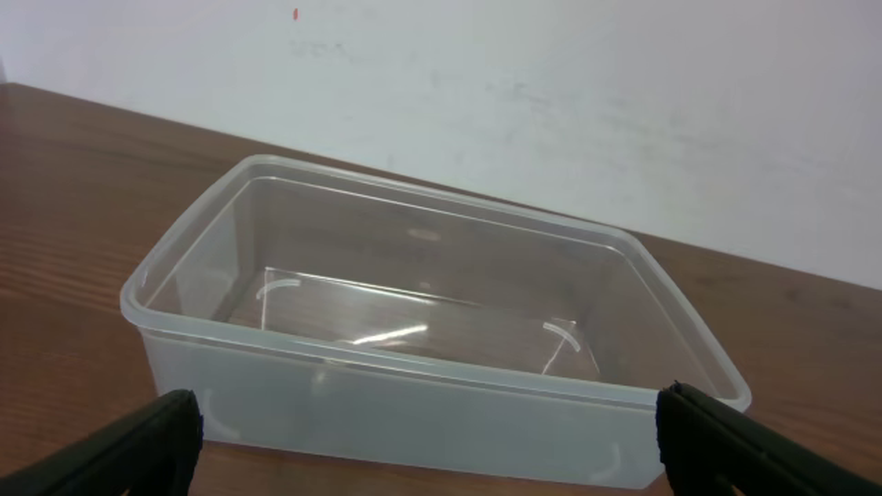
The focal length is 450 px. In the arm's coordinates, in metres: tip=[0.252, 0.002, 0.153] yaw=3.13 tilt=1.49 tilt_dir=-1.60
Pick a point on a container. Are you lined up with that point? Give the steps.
Container: at (393, 323)
Where the gripper would land if lowered vertically: below the picture
Gap right in the picture: about -0.001 m
Gap up in the picture: about 0.217 m
Picture right, in the arm's axes = (cos(yaw), sin(yaw)) = (cos(3.13), sin(3.13)) = (-1.000, 0.012)
Picture up, in the arm's axes = (-sin(yaw), cos(yaw)) = (-0.012, -1.000)
Move = gap right * picture right + gap up * picture up = -0.001 * (-1.000, 0.012) + 0.217 * (-0.012, -1.000) = (-0.002, -0.217) m
Goal = tip + move = (0.252, 0.002) + (-0.002, -0.217) = (0.250, -0.215) m
Length of the move = sqrt((-0.002)^2 + (-0.217)^2) = 0.217 m
Lined up (within 0.02 m)? 0.217 >= 0.02, so no
